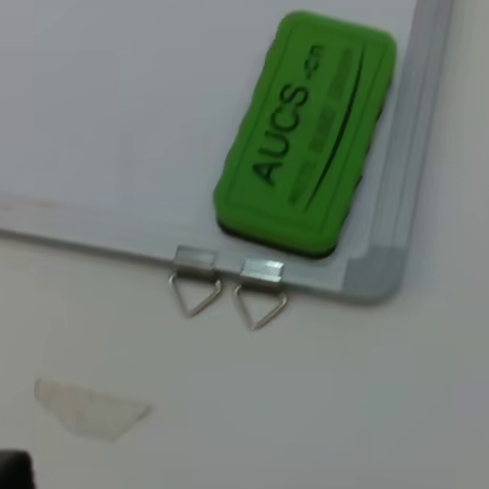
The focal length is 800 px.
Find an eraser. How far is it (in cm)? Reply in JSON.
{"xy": [308, 135], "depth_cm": 36.4}
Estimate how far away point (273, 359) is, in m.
0.358
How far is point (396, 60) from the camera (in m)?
0.400
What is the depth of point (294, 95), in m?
0.371
